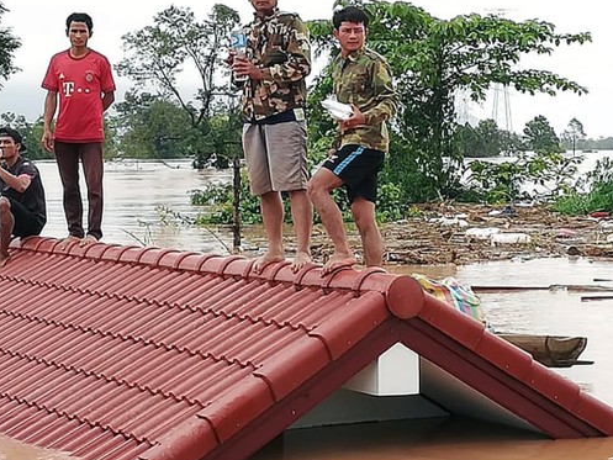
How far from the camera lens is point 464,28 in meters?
31.3

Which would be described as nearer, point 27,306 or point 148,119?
point 27,306

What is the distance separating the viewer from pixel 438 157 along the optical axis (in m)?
32.3

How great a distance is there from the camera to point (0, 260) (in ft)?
36.4

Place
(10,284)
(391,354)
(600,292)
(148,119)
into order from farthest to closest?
(148,119), (600,292), (10,284), (391,354)

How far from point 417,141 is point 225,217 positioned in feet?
20.7

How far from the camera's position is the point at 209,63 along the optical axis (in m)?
51.3

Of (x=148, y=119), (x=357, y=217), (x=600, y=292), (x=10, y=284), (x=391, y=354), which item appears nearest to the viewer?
(x=391, y=354)

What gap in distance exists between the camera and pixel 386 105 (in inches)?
331

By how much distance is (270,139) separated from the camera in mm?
8794

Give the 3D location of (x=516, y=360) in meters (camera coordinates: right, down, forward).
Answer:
(1.12, 0.70, 7.48)

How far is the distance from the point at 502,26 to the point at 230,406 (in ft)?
83.5

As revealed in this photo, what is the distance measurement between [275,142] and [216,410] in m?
2.39

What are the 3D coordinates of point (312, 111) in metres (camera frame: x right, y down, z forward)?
(0.14, -2.60, 30.61)

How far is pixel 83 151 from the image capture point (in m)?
11.4

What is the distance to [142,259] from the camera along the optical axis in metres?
9.53

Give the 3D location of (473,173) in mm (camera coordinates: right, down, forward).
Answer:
(3950, -1348, 33198)

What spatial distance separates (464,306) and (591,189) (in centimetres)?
2291

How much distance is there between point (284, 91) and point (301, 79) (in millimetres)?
135

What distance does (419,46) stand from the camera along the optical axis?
31195 mm

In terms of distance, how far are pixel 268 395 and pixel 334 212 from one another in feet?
5.99

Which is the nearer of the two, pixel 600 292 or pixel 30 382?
pixel 30 382

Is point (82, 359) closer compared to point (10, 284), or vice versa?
point (82, 359)
